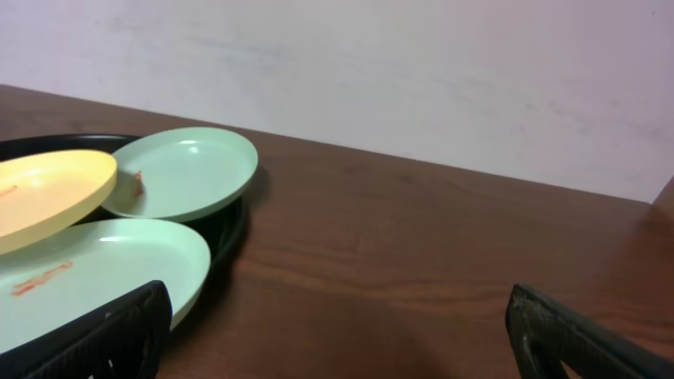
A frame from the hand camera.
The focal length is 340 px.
> left or right to line up w/ the yellow plate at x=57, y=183?
left
> How far in front of the tool tip does the yellow plate sit along the gripper's pointing direction, ignoring sideways offset?
approximately 0.259 m
